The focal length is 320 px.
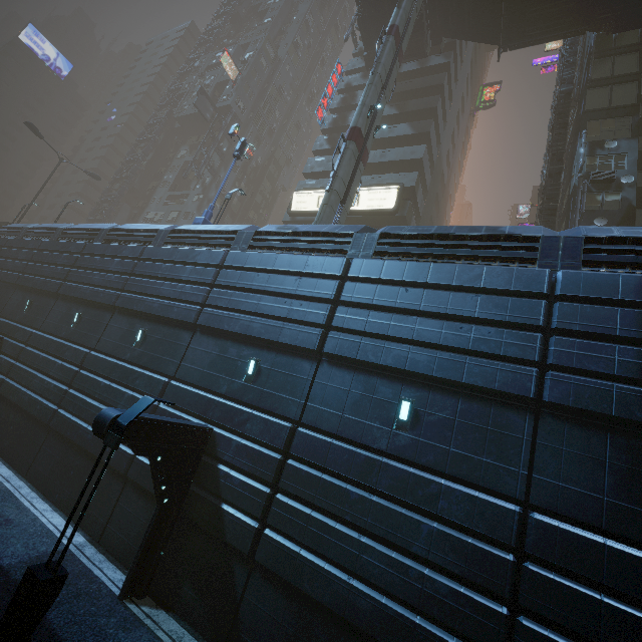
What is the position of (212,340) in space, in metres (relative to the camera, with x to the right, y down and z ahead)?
(-4.33, 0.78, 12.77)

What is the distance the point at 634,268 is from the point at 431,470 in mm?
7524

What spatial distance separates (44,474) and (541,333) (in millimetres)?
19152

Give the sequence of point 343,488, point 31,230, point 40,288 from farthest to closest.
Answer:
1. point 31,230
2. point 40,288
3. point 343,488

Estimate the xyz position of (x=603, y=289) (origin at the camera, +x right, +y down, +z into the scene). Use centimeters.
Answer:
(697, -78, 792)

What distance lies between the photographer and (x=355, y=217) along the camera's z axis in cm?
2773

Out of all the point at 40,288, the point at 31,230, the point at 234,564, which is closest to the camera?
the point at 234,564

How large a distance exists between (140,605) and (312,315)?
31.9ft

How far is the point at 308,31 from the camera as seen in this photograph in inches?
2137

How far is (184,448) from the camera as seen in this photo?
9.84 metres

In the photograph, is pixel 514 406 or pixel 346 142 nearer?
pixel 514 406

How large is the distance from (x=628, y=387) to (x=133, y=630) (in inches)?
519

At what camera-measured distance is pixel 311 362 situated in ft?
34.8

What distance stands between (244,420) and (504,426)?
24.6ft

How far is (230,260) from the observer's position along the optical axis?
13.9 meters

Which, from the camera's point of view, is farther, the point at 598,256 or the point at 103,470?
the point at 598,256

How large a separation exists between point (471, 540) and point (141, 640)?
27.5 ft

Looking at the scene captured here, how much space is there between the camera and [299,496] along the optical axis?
8859mm

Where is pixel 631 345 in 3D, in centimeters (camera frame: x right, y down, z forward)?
(719, 57, 744)

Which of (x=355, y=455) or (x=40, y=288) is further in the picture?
(x=40, y=288)

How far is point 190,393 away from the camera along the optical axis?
38.9 feet

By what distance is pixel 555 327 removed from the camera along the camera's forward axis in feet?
26.3

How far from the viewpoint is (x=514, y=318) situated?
847cm
